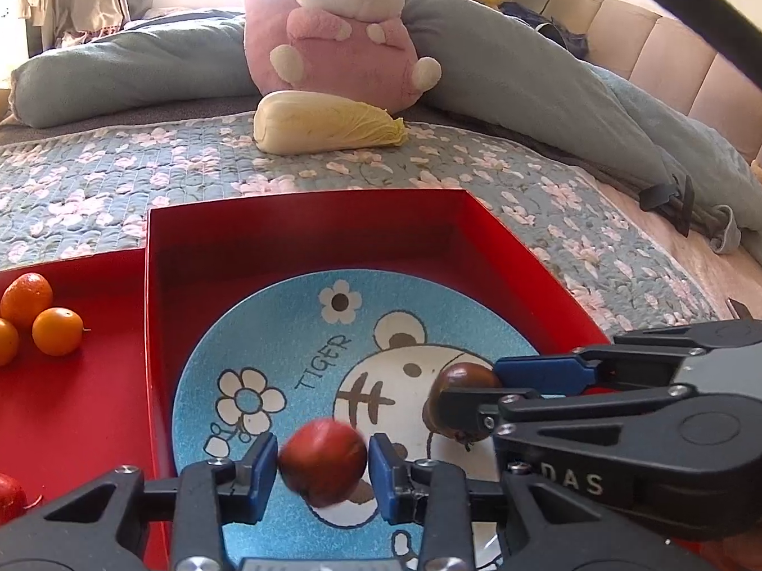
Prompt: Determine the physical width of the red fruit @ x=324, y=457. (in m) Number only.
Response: 0.027

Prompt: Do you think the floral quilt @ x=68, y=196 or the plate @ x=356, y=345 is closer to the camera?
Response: plate

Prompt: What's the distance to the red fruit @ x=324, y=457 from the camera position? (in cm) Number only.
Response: 13.4

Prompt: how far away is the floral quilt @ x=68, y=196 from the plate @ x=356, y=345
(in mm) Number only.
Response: 362

